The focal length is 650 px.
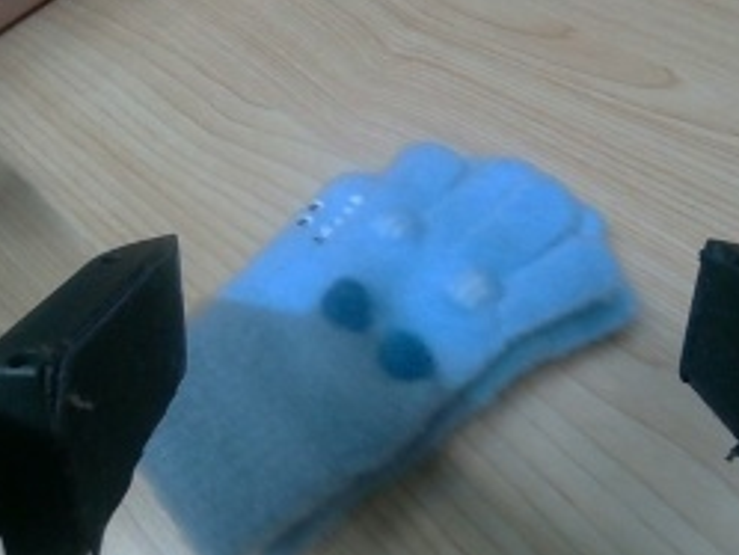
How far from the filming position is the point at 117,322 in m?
0.076

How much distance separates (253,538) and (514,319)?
7.9cm

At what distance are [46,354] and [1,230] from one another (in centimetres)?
18.9

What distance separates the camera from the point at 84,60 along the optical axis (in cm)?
26.6

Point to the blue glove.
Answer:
[411, 322]

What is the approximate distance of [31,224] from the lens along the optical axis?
0.225 m

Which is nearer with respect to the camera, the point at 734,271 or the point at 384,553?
the point at 734,271

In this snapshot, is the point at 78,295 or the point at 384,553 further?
the point at 384,553

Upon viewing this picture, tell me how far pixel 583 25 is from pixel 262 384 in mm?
180

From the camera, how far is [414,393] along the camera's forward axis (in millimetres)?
151

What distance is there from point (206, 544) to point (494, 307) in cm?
8.5

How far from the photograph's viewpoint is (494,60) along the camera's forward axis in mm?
232

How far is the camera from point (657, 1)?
237 millimetres

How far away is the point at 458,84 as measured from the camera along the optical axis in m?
0.229

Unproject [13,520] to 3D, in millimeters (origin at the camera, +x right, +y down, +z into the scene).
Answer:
(-38, 26, 69)

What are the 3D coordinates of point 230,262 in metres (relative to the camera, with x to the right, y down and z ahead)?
(-0.044, -0.005, 0.205)

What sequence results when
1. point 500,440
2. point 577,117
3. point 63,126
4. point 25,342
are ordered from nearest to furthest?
point 25,342
point 500,440
point 577,117
point 63,126

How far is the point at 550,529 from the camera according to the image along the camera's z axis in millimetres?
154
